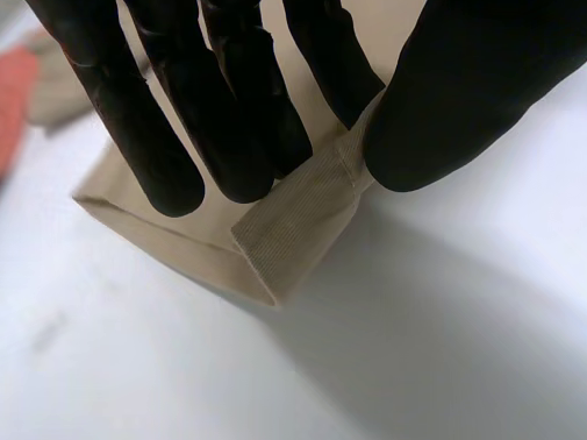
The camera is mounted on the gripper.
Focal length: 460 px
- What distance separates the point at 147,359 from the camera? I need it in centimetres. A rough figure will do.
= 30
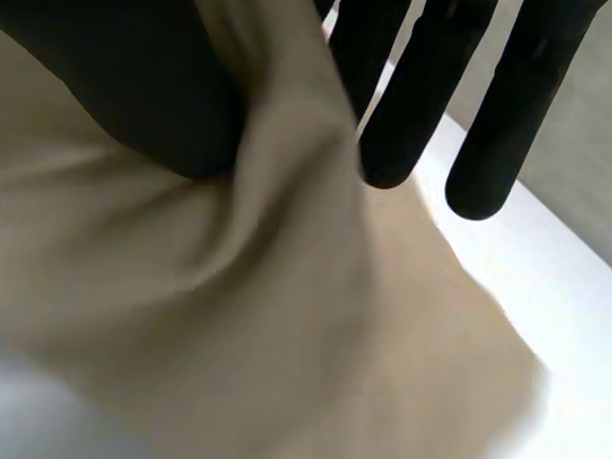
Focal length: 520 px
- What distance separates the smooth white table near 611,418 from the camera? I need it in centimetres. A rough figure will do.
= 37
